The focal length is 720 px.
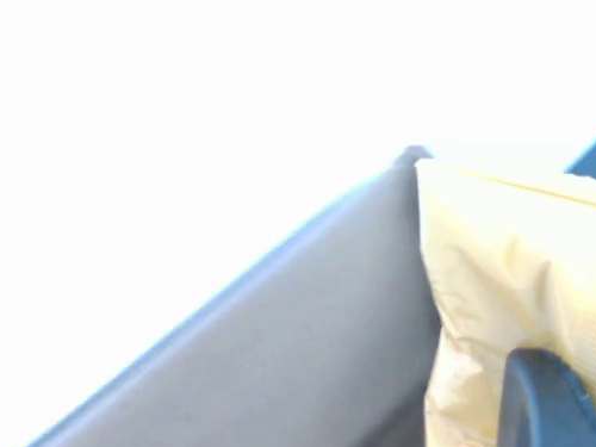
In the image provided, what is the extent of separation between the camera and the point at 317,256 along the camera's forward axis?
33.3 centimetres

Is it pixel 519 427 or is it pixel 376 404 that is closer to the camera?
pixel 519 427

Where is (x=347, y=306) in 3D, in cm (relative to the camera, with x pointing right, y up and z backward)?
(2.4, -4.1, -35.1)

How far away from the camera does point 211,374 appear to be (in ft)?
1.026

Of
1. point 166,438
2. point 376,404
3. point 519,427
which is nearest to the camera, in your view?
point 519,427

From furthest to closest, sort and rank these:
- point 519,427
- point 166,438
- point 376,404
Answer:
point 376,404, point 166,438, point 519,427

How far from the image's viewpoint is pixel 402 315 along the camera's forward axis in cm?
38.1

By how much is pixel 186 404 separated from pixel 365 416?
0.126 m

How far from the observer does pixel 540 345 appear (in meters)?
0.105

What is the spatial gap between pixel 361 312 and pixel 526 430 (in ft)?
0.870

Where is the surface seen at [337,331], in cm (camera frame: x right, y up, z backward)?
(2.0, -5.4, -35.4)

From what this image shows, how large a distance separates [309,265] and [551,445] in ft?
0.823

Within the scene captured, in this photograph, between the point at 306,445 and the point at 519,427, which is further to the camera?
the point at 306,445

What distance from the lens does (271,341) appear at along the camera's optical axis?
32.8 centimetres

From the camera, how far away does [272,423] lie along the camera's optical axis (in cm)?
35.0

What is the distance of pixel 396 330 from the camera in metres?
0.384

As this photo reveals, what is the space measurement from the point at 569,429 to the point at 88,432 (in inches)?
9.37

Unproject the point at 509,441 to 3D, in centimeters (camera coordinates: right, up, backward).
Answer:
(3.2, -3.3, -10.8)

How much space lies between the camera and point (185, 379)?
0.305m

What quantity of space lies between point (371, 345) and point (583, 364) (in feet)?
0.929

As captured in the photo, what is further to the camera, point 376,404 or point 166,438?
point 376,404

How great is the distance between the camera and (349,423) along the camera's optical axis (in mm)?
391
